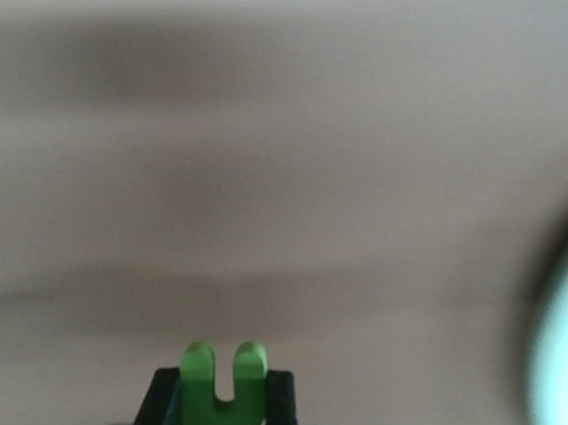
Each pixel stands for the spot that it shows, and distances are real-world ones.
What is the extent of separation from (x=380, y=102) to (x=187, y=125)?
70 millimetres

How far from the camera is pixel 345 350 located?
9.38 inches

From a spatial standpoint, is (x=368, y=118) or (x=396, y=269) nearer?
(x=368, y=118)

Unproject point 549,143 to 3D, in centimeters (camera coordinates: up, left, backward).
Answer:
(2.7, -10.2, -22.1)

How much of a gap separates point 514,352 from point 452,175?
8.8cm

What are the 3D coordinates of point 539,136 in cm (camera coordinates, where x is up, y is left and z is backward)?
(2.9, -9.7, -21.9)

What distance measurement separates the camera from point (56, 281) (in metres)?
0.210

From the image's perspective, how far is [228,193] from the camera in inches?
8.23

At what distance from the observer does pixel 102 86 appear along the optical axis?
7.47 inches

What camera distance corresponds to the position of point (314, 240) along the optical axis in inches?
8.66

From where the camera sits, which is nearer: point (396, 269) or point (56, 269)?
point (56, 269)

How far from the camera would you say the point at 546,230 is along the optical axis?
233 millimetres

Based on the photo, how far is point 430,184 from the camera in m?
0.219

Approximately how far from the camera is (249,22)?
0.190 meters

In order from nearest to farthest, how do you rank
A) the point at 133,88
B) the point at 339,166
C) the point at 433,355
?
1. the point at 133,88
2. the point at 339,166
3. the point at 433,355

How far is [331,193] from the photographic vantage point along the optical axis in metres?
0.215

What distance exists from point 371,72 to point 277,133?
40 mm

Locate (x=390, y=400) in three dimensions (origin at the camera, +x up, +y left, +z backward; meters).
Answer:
(-0.081, -0.046, -0.250)

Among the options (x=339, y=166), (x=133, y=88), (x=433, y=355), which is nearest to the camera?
(x=133, y=88)

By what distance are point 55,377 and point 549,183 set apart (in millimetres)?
209

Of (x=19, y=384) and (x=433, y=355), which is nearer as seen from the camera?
(x=19, y=384)

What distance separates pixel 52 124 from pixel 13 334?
0.275 feet

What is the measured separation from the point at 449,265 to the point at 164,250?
113 mm
